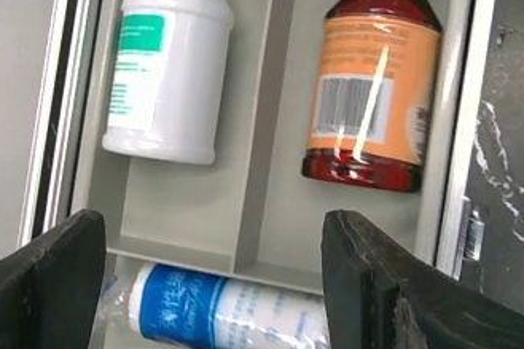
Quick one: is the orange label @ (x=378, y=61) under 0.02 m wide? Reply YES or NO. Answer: NO
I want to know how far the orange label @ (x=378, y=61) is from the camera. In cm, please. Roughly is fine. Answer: 22 cm
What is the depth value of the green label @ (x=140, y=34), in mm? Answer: 245 mm
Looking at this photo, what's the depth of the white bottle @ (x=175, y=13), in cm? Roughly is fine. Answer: 24 cm
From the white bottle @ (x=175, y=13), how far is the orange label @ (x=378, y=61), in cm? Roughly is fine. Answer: 8 cm
